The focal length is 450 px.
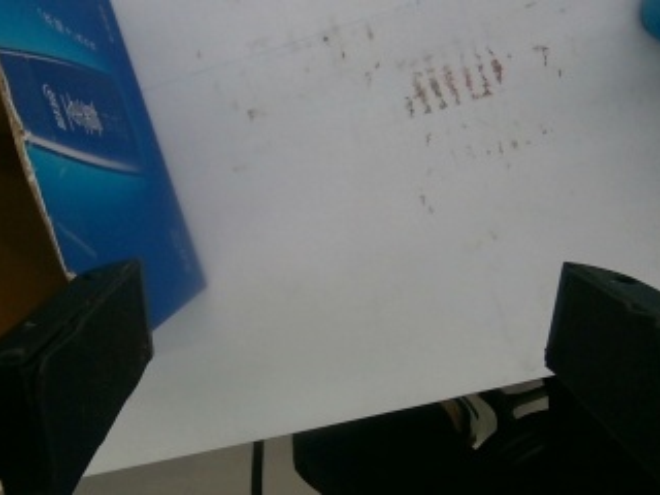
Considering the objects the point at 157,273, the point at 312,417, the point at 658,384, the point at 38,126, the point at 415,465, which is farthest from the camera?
the point at 415,465

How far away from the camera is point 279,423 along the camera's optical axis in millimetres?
373

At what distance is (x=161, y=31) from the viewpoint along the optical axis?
32.4 cm

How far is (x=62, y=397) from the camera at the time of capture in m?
0.063

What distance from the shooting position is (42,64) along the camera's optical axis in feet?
0.673

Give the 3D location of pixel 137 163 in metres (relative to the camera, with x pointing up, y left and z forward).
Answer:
(0.055, 0.126, 0.284)

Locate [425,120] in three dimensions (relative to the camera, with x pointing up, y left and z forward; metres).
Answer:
(0.093, -0.070, 0.335)

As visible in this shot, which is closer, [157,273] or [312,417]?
[157,273]

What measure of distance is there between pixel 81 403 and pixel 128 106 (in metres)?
0.277

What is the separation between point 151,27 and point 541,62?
0.935ft

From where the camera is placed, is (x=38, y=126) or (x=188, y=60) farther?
(x=188, y=60)

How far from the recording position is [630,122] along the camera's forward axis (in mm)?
335

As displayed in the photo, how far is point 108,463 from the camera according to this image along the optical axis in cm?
37.4

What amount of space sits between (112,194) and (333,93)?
0.174 meters

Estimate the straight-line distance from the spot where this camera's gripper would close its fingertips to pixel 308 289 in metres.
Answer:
0.243

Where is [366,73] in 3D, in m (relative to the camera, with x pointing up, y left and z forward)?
(0.127, -0.026, 0.329)

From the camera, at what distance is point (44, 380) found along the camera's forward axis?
5.9cm

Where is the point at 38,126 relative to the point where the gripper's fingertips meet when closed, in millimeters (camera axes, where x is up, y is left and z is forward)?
(61, 131, 74)

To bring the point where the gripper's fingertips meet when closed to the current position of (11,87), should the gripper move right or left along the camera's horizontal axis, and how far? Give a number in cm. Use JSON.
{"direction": "left", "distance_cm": 13.5}

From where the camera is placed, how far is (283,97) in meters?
0.332

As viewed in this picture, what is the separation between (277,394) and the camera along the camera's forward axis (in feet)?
1.210

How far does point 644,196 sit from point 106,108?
0.379 meters

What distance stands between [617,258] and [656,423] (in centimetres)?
33.0

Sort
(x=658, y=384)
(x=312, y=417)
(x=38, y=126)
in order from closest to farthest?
(x=658, y=384)
(x=38, y=126)
(x=312, y=417)

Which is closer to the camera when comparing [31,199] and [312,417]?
[31,199]

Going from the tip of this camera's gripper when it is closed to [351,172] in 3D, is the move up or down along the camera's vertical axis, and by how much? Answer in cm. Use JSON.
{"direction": "up", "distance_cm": 6.4}

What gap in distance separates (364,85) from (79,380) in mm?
304
